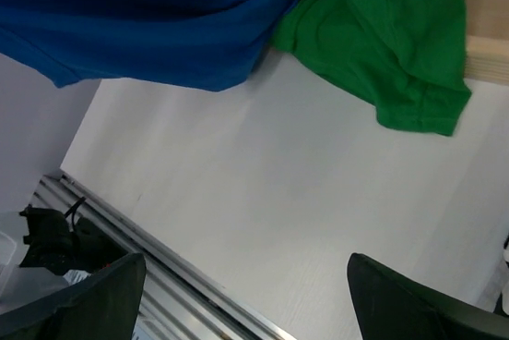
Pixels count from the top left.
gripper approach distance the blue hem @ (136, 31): 29.1 centimetres
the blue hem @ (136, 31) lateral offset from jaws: 11.2 centimetres left
